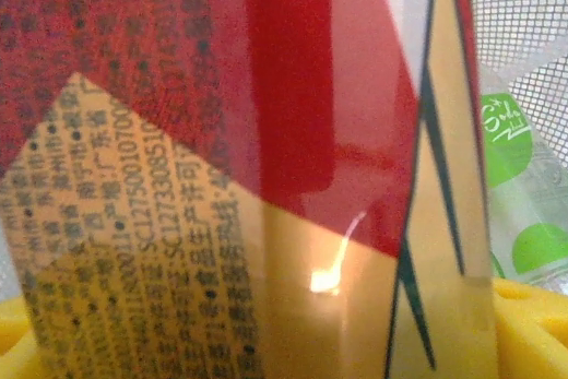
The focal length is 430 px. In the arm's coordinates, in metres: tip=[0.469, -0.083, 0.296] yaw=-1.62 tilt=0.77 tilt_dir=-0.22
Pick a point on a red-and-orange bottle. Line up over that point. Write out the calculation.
Red-and-orange bottle: pixel (213, 142)
Where the gripper would land: (286, 294)
Gap right in the image ≈ -0.017 m
Gap up in the image ≈ 0.019 m
Image right, in the arm's axes = (cos(yaw), sin(yaw)) = (cos(-1.62), sin(-1.62)) = (-0.049, -0.999)
Image up, in the arm's axes = (-sin(yaw), cos(yaw)) = (0.999, -0.049)
Move = gap right × image right + gap up × image up = -0.017 × (-0.049, -0.999) + 0.019 × (0.999, -0.049) = (0.020, 0.016) m
Target = tip + move = (0.469, -0.083) + (0.020, 0.016) = (0.489, -0.067) m
Distance to move = √(0.020² + 0.016²) = 0.026 m
Lined up before the move (within 0.02 m)? 0.026 ≥ 0.02, so no
